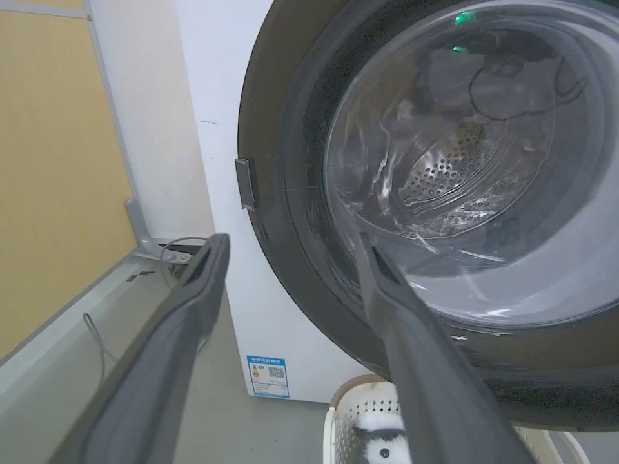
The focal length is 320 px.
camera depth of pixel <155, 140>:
94.7 cm
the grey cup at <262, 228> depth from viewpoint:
not in frame
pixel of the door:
<507, 174>
